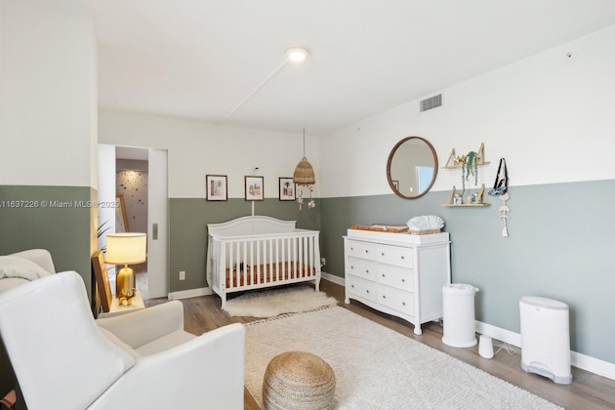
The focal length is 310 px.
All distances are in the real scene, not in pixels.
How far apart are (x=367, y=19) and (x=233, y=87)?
1.58 meters

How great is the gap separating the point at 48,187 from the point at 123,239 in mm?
721

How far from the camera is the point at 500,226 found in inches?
107

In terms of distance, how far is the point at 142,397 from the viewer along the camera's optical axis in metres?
1.15

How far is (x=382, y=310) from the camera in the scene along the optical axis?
3278 mm

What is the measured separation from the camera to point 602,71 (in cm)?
215

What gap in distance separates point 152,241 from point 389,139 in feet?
11.2

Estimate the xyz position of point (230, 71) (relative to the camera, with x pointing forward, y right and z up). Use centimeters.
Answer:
(272, -68, 119)

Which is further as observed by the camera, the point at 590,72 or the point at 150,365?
the point at 590,72

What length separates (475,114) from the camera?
9.54 feet

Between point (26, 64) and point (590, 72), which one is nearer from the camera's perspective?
point (26, 64)

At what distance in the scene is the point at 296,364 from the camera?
1.75m

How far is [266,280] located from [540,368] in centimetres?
280

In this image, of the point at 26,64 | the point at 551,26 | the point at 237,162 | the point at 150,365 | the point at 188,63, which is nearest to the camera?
the point at 150,365

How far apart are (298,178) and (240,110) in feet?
4.04

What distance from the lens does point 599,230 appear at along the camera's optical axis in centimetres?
216

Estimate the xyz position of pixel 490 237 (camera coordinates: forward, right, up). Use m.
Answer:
(2.79, 1.67, -0.30)

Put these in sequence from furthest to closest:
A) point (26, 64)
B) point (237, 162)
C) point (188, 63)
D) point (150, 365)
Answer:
point (237, 162)
point (188, 63)
point (26, 64)
point (150, 365)

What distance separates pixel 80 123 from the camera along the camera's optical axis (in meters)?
1.86

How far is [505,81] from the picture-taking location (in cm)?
267

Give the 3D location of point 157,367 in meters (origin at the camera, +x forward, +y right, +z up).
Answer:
(1.19, -0.58, -0.63)

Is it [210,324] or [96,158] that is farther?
[210,324]

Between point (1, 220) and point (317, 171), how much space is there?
4.11 meters
